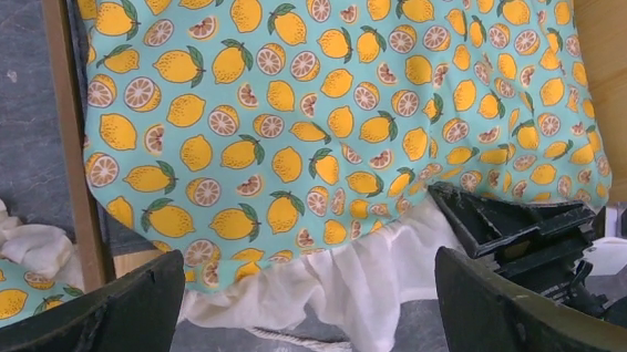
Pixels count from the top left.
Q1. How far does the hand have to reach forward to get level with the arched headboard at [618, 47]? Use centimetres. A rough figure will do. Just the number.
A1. 30

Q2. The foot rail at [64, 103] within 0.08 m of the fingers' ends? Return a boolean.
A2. False

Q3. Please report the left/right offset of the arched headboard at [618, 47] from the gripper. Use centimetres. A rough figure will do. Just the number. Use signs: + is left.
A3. -29

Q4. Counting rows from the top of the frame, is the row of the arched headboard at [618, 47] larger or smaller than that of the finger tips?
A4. Smaller

